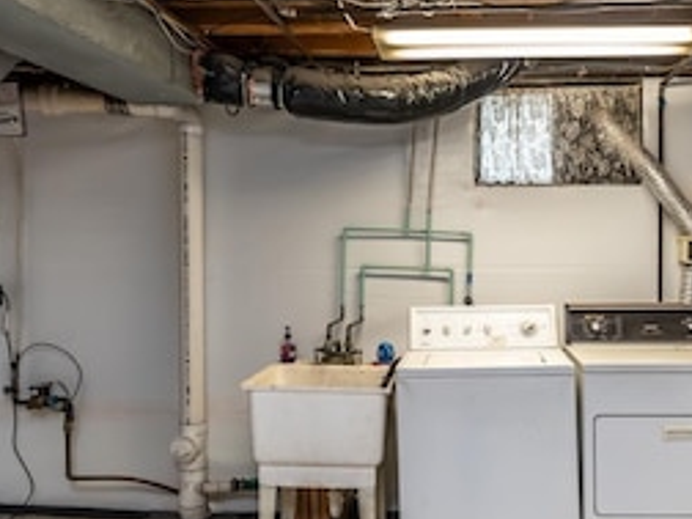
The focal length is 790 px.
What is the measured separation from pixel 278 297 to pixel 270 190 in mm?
525

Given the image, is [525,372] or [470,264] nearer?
[525,372]

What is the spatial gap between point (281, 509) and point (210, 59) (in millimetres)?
1947

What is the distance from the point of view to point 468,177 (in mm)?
3848

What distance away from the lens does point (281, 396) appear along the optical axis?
2.91 meters

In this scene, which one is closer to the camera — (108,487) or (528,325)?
(528,325)

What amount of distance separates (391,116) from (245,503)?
6.54ft

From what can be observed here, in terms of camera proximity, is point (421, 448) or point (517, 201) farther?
point (517, 201)

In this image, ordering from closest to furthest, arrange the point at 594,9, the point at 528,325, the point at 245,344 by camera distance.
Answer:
the point at 594,9 → the point at 528,325 → the point at 245,344

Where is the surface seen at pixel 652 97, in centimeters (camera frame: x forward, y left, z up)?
(372, -148, 77)

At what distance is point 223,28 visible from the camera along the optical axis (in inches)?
127

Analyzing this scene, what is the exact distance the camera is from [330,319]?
154 inches

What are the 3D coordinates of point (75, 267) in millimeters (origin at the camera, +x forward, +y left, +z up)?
(4172, 1313, -64)

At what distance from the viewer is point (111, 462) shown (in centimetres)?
409

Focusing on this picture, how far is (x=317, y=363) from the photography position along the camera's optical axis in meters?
3.71

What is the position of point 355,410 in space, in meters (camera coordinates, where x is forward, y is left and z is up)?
(2.86, -0.05, -0.56)

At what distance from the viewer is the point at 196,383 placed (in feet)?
12.5

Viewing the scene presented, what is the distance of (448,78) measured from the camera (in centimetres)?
349

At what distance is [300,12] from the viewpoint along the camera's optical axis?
115 inches

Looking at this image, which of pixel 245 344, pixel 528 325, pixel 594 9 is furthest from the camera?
pixel 245 344

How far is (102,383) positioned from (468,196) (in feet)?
6.71

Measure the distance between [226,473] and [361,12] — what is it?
2284 millimetres

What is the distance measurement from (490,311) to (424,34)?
3.90 feet
